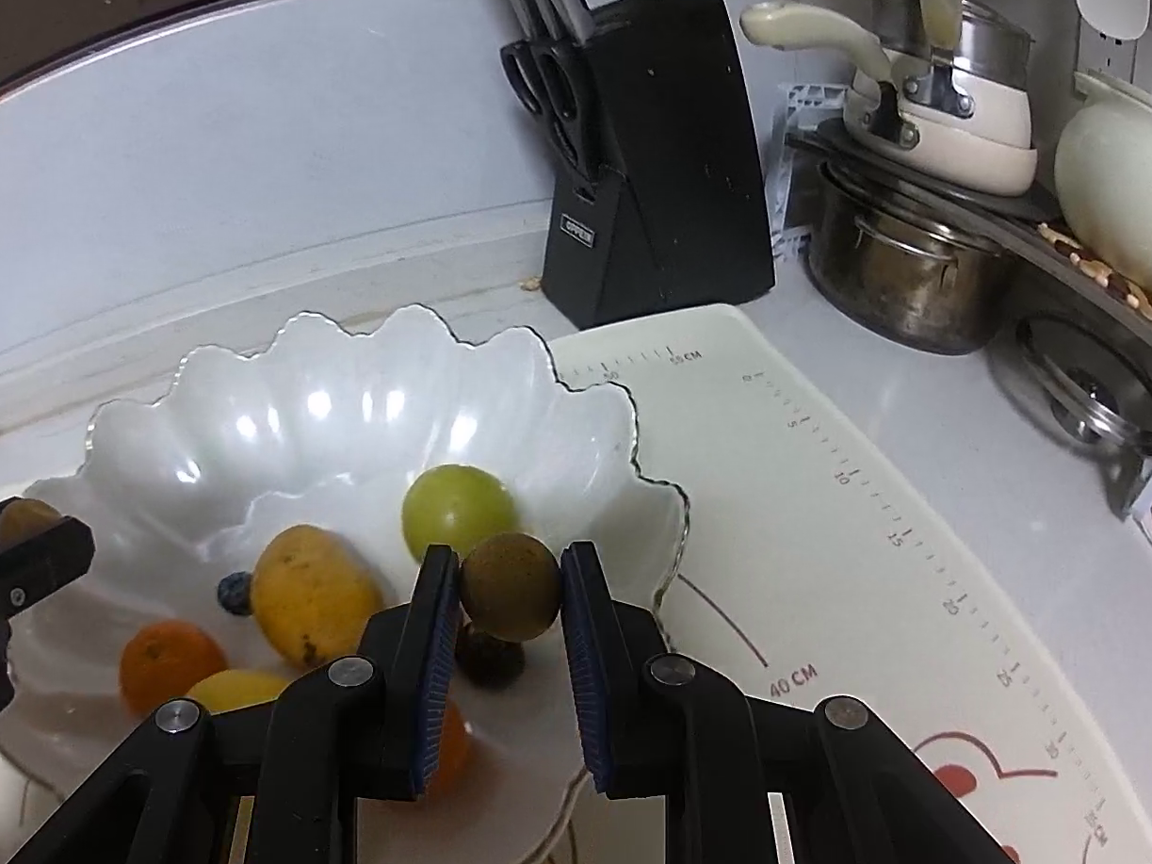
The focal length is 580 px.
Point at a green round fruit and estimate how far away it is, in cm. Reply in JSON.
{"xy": [454, 506], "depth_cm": 22.0}
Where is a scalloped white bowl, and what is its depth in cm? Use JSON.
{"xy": [318, 429], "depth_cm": 29.6}
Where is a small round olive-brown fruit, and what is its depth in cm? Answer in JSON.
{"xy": [511, 582], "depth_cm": 11.1}
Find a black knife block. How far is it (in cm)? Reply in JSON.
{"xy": [669, 229], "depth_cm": 35.6}
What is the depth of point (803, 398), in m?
0.337
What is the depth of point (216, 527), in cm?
26.9
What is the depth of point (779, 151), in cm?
41.2
